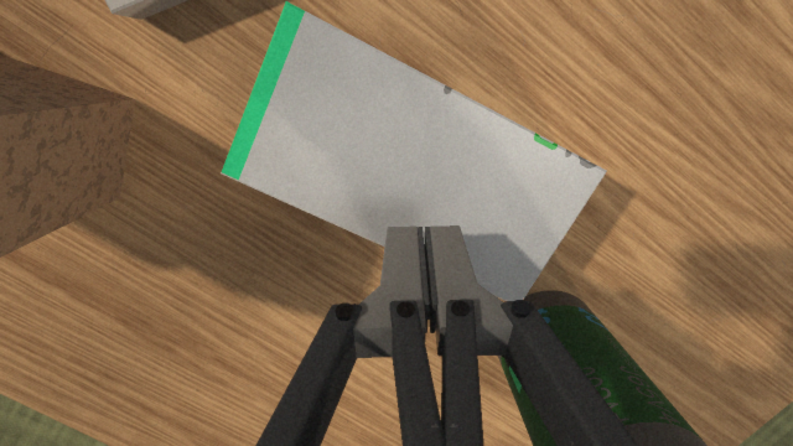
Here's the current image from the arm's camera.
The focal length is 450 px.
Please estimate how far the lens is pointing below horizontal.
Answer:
71 degrees
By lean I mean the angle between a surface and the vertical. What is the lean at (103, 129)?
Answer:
0 degrees
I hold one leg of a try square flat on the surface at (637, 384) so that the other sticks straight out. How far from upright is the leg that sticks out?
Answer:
90 degrees
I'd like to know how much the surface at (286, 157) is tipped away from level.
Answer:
0 degrees
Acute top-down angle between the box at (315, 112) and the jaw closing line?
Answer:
27 degrees
